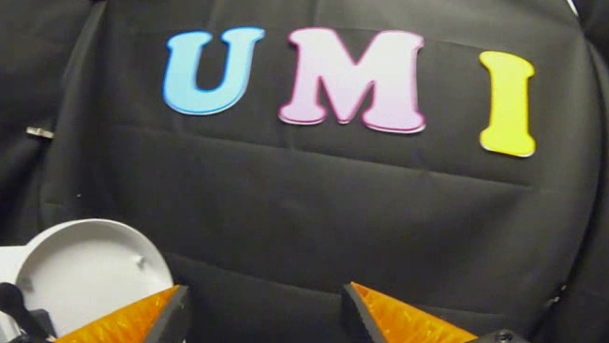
[request] Nearer to camera: point [95, 19], or point [274, 302]? Tell me briefly.
[reply] Looking at point [95, 19] and point [274, 302], what sits nearer the lens is point [274, 302].
[request] camera to point [20, 111] distance pls
Measure in centimetres. Round it. Tell me briefly.
[reply] The distance between the lens and point [20, 111] is 70cm.
[request] how far apart point [309, 216] and point [95, 19]
Measure in centimetres. Round it. Tell me briefly.
[reply] The distance of point [309, 216] from point [95, 19] is about 123cm.
[request] camera to point [423, 193] distance pls
Measure in centimetres. Round it. Tell me briefly.
[reply] Point [423, 193] has a depth from the camera of 64cm.
[request] Estimate the distance that separates point [245, 272] and point [423, 193]. Measure in centimetres. Round it. Tell me briefly.
[reply] Between point [245, 272] and point [423, 193], the distance is 47cm.
[request] Quick one: depth of point [245, 272] in centimetres? Round it. Tell me briefly.
[reply] In camera coordinates, point [245, 272] has a depth of 70cm.
[request] Camera-to-point [309, 216] range in centimetres? Round it. Tell me briefly.
[reply] The camera is separated from point [309, 216] by 69cm.
